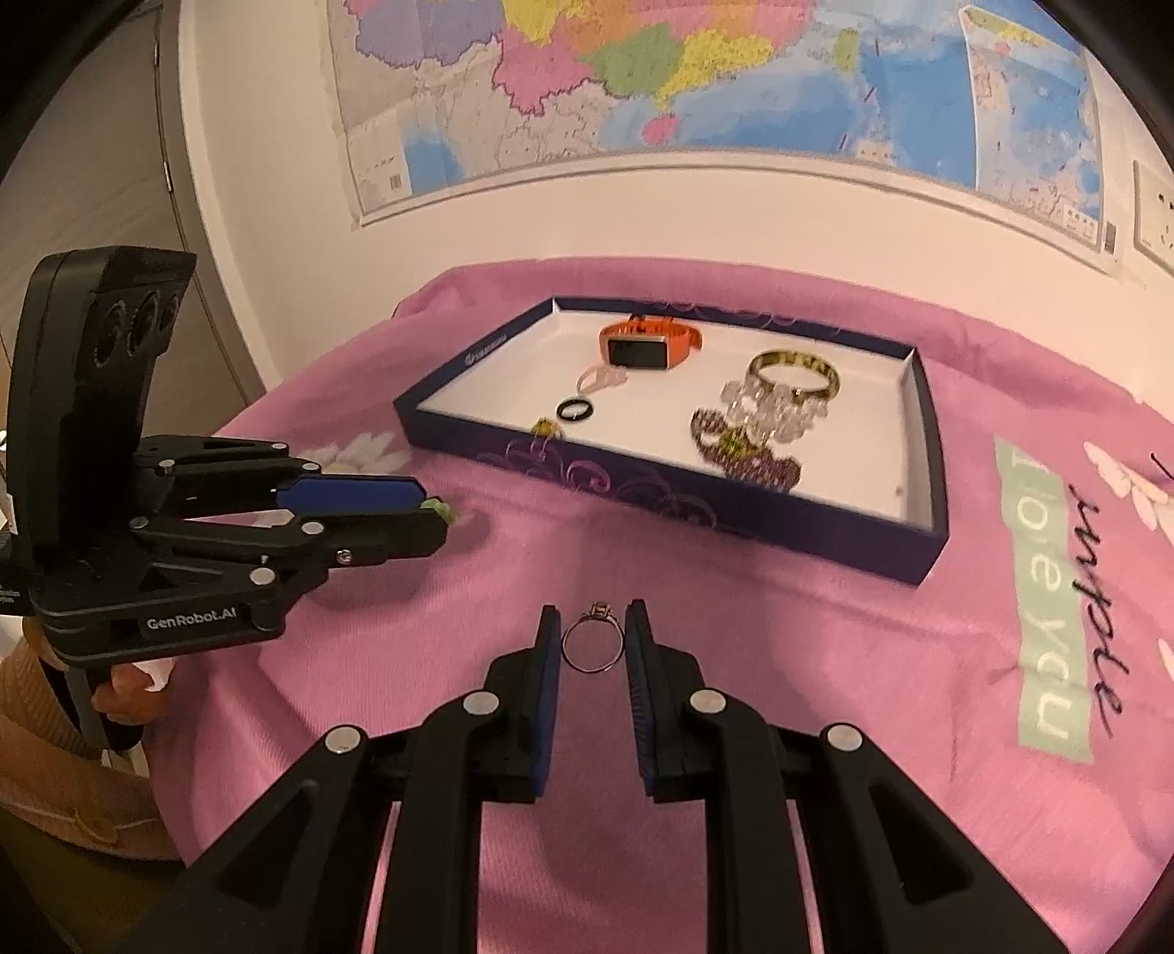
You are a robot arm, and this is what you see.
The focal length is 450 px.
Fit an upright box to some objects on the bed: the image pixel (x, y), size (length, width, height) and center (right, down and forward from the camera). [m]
- dark blue box lid: [906, 552], [0.295, 0.070, 0.026], [0.019, -0.017, 0.220] m

